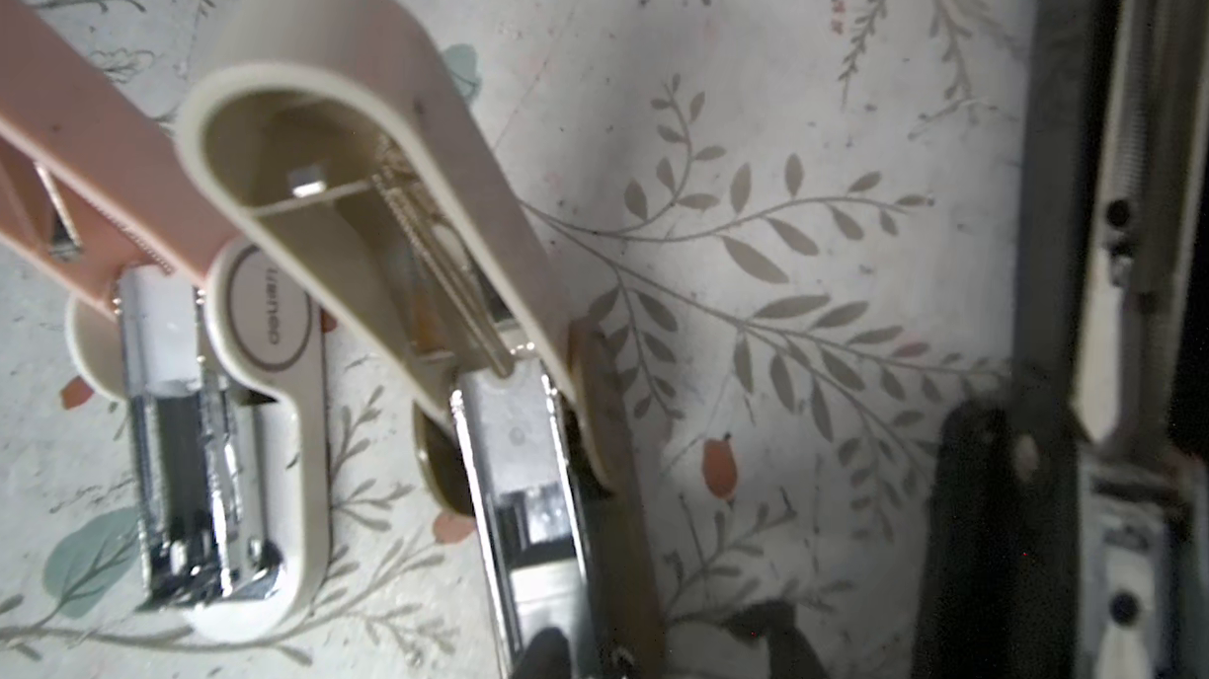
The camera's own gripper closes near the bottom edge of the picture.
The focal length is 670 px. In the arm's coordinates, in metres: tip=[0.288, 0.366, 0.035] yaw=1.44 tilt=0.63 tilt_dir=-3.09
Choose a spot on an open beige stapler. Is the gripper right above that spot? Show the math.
Open beige stapler: at (537, 491)
Spot straight below the gripper: (678, 615)
Gap right in the picture ≈ -0.019 m
Gap up in the picture ≈ 0.022 m
Picture right, in the arm's axes = (cos(yaw), sin(yaw)) = (cos(1.44), sin(1.44)) = (0.130, 0.991)
Picture up, in the arm's axes = (-sin(yaw), cos(yaw)) = (-0.991, 0.130)
Move = gap right × picture right + gap up × picture up = -0.019 × (0.130, 0.991) + 0.022 × (-0.991, 0.130) = (-0.024, -0.016) m
Goal = tip + move = (0.288, 0.366) + (-0.024, -0.016) = (0.264, 0.350) m
Length of the move = √((-0.024)² + (-0.016)²) = 0.029 m
Lined up (within 0.02 m)? 0.029 ≥ 0.02, so no
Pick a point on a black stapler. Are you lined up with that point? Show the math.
Black stapler: at (1132, 326)
Spot straight below the gripper: (678, 615)
Gap right in the picture ≈ 0.067 m
Gap up in the picture ≈ 0.044 m
Picture right, in the arm's axes = (cos(yaw), sin(yaw)) = (cos(1.44), sin(1.44)) = (0.130, 0.991)
Picture up, in the arm's axes = (-sin(yaw), cos(yaw)) = (-0.991, 0.130)
Move = gap right × picture right + gap up × picture up = 0.067 × (0.130, 0.991) + 0.044 × (-0.991, 0.130) = (-0.035, 0.072) m
Goal = tip + move = (0.288, 0.366) + (-0.035, 0.072) = (0.253, 0.438) m
Length of the move = √((-0.035)² + 0.072²) = 0.080 m
Lined up (within 0.02 m)? 0.080 ≥ 0.02, so no
